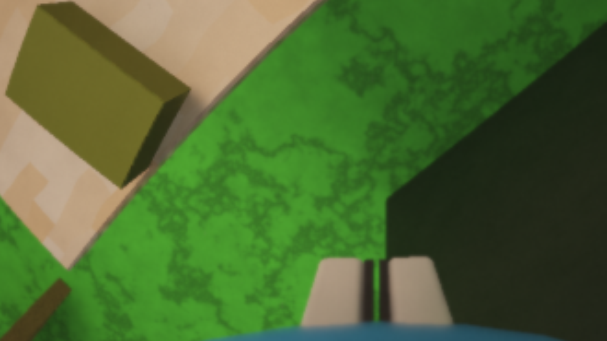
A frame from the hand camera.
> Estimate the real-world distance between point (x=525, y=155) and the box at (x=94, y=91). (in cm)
64.2
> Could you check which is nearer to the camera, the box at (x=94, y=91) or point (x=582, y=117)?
box at (x=94, y=91)
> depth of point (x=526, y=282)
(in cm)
46.1
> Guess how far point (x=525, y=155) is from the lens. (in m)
0.677
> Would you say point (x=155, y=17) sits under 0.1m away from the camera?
No.
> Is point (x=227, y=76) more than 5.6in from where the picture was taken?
Yes.
